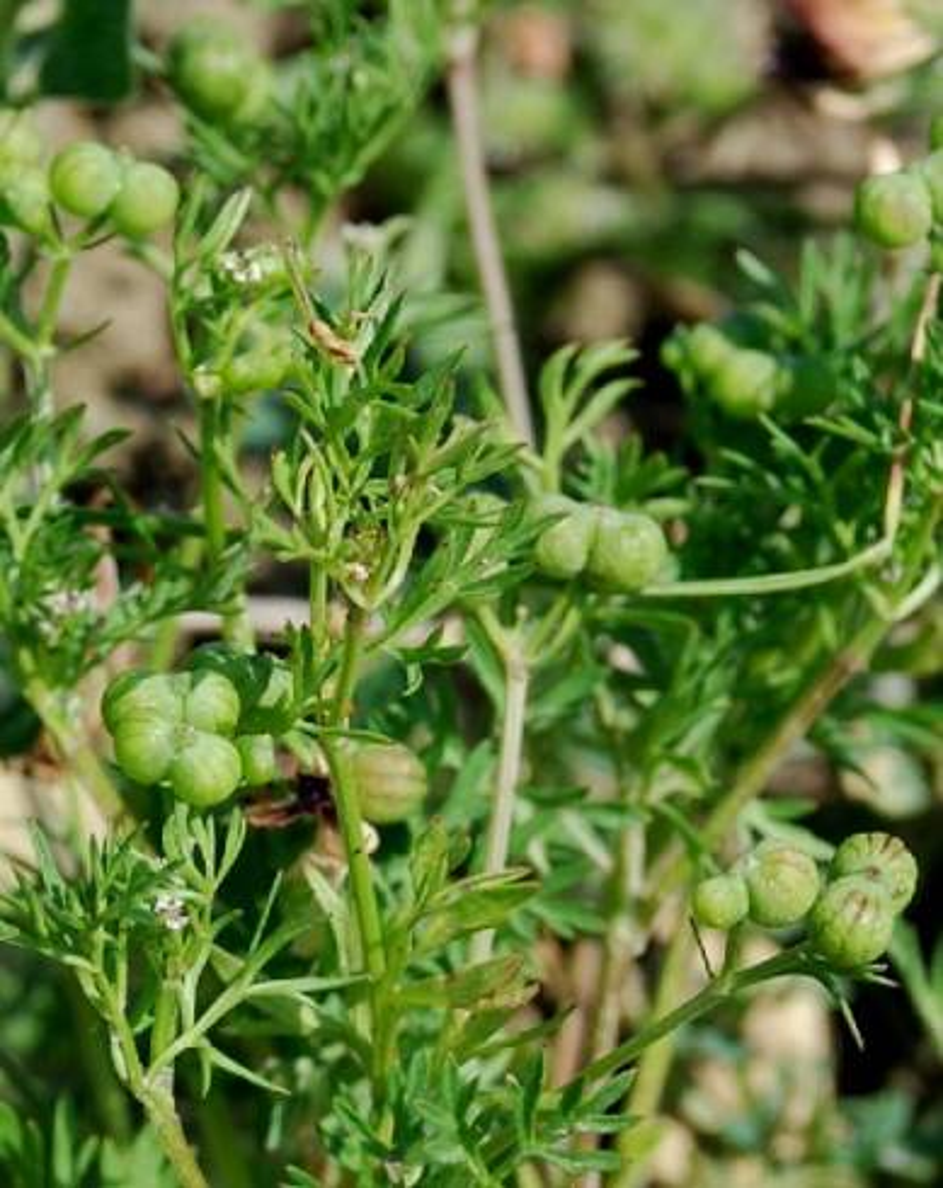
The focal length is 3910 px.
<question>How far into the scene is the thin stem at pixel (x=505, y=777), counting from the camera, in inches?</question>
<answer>7.6 in, roughly.</answer>
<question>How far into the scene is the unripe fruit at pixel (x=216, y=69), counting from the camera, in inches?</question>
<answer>8.8 in, roughly.</answer>
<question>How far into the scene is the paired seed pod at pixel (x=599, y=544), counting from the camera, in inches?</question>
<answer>7.5 in, roughly.</answer>
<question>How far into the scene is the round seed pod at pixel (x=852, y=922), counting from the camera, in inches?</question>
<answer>6.7 in, roughly.</answer>
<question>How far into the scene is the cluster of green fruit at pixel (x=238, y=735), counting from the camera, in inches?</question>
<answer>6.9 in, roughly.</answer>
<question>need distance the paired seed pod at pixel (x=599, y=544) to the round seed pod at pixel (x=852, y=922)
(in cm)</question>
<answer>Close to 2.8 cm.</answer>
